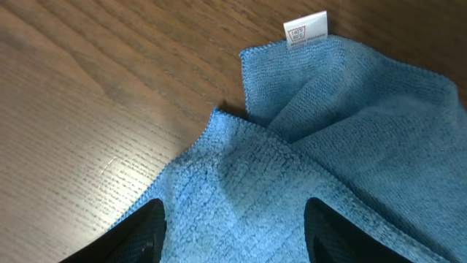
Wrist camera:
1. Q: in the gripper frame, how should the end effector translate to align with the white tag at <307, 28>, in inches? Number only. Count right and down as positive.
[1.8, -2.7]
2. If I'm looking through this camera, how far away is the blue cloth at <351, 141>, in inches? Number only.
5.2
3. Would the hand remain short of the white tag at <307, 28> following a 2 in forward move along its axis?
yes
4. wrist camera: gripper needs up or down to point at the blue cloth at <351, 141>?
up
